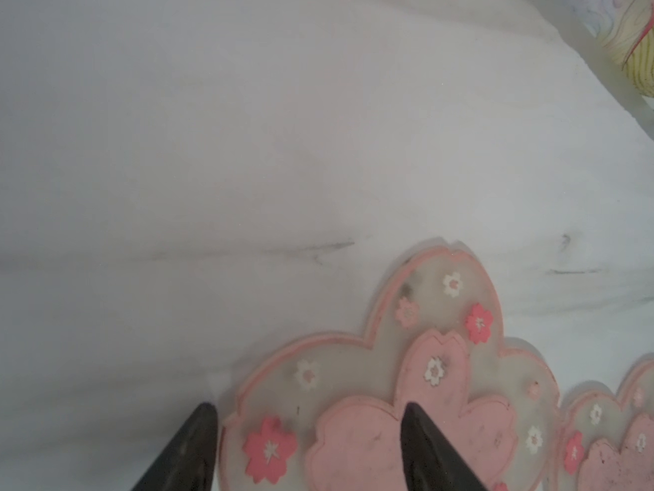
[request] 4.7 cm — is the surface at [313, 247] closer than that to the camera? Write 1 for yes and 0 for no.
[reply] 0
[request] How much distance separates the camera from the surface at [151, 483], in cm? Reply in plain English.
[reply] Roughly 6.6 cm from the viewpoint.
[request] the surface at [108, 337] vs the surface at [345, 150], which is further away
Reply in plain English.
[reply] I'd go with the surface at [345, 150].
